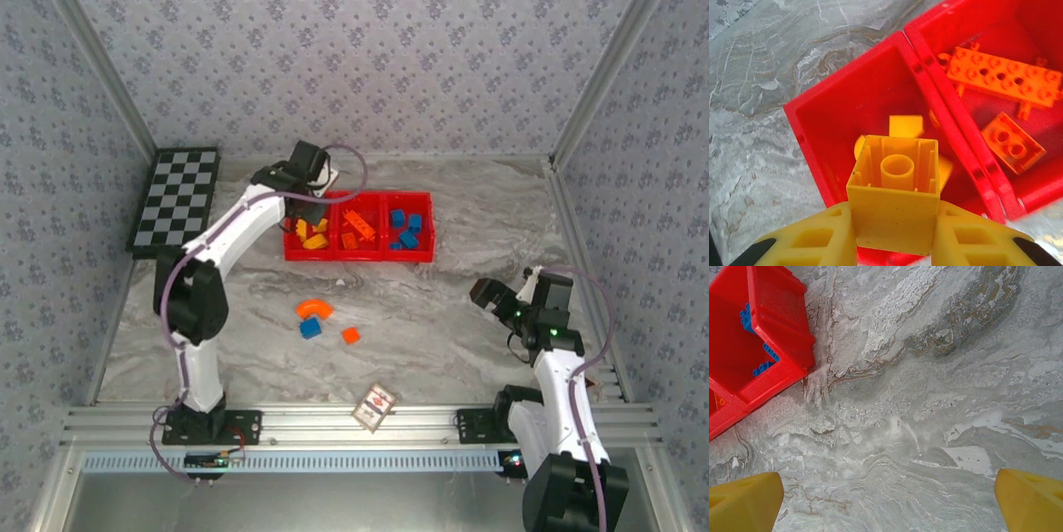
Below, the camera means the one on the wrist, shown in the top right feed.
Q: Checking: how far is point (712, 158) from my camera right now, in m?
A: 0.313 m
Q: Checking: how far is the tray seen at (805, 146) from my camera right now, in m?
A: 0.186 m
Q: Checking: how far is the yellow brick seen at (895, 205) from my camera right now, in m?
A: 0.076 m
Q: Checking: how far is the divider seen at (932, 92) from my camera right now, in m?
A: 0.161 m
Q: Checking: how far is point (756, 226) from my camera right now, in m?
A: 0.288 m
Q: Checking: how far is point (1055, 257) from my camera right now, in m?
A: 0.203 m
